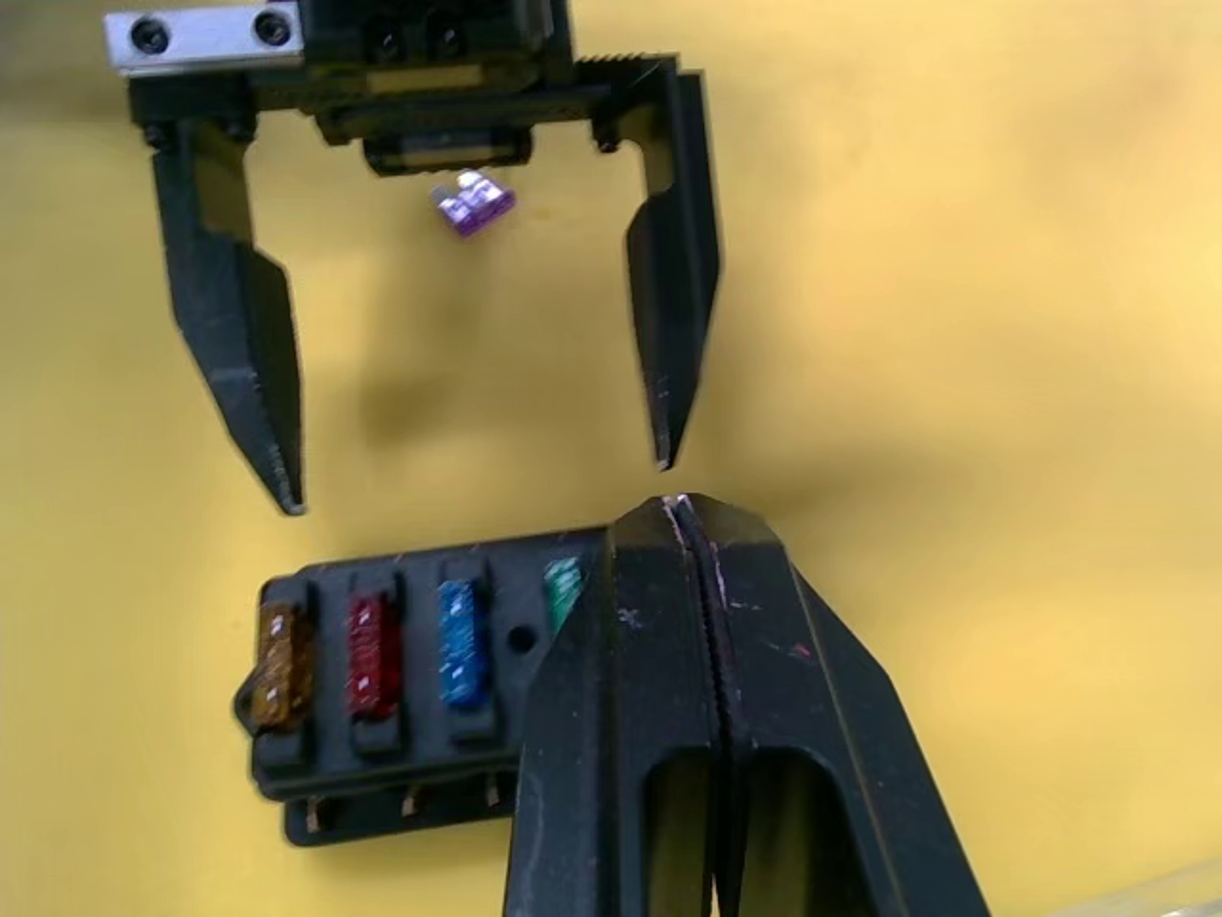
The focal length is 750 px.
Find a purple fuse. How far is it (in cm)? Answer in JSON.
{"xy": [468, 203], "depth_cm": 19.3}
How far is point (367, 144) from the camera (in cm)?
15.6
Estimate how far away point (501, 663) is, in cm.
12.0
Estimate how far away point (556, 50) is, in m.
0.13
